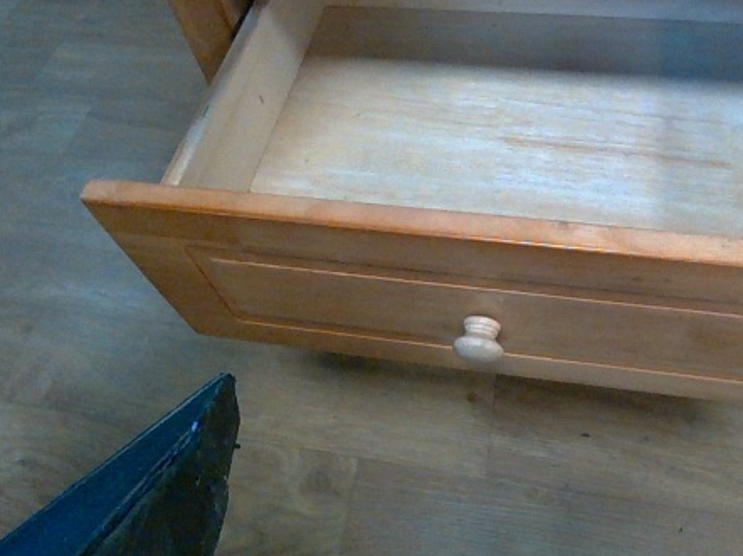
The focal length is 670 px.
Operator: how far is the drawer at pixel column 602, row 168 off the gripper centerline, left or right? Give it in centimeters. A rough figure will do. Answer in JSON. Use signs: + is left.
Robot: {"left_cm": -9}
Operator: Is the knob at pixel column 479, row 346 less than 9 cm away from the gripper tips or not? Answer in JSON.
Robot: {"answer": false}
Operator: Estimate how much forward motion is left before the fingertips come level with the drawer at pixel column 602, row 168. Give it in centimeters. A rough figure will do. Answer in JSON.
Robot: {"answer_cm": 31}
